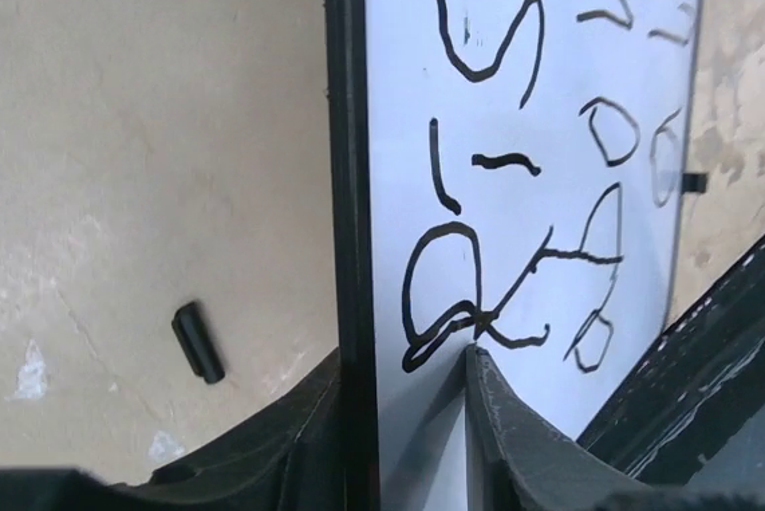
Should the board near (533, 30) go left or right, in this view, to end up in line with the gripper? left
Using the wrist camera's axes, express the position of the black stroke near (473, 74) relative to the board near (533, 30) as left/right, up/down and forward/back distances. Measure in cm. Use signs: + is right and down and forward. [-1.7, +1.9, -2.1]
